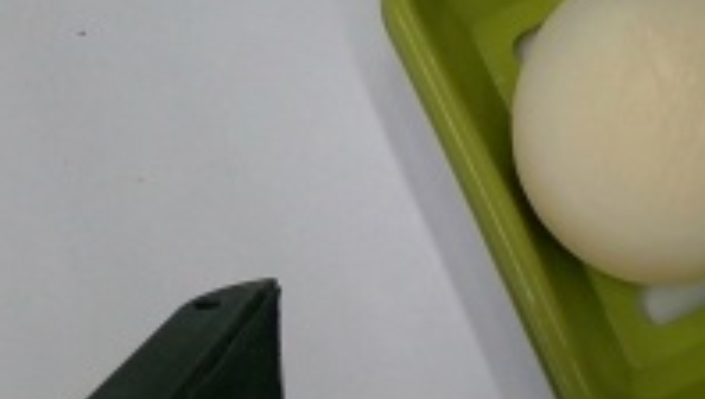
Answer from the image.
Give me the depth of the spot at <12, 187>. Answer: Roughly 22.4 cm.
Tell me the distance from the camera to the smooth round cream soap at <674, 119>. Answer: Roughly 14.2 cm.
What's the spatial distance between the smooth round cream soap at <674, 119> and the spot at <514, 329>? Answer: Roughly 6.7 cm.
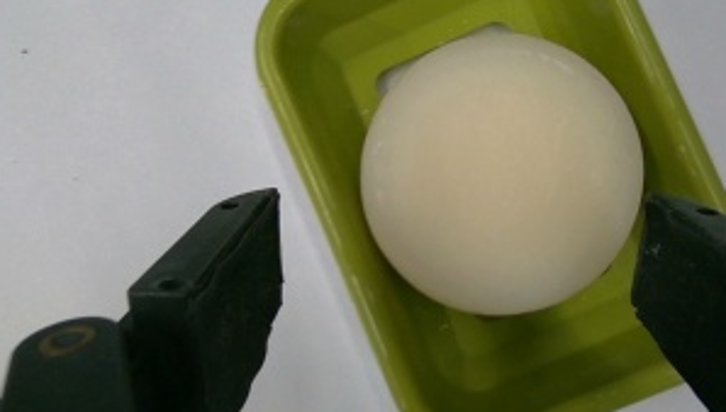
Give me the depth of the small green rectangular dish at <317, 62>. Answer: Roughly 14.8 cm.
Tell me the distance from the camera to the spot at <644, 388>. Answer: Roughly 12.0 cm.
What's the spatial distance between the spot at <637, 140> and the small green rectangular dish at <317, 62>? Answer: Roughly 8.6 cm.
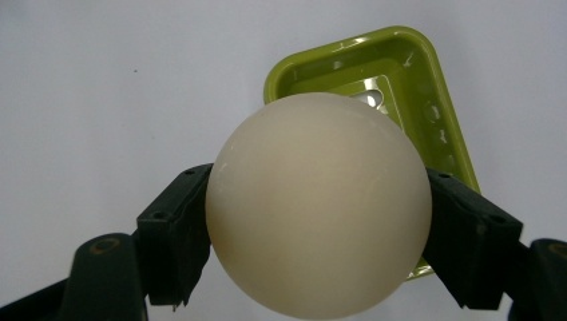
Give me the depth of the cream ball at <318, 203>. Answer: Roughly 7.3 cm.
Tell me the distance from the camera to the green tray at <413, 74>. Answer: Roughly 16.2 cm.
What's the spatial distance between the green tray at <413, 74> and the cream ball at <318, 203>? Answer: Roughly 12.4 cm.
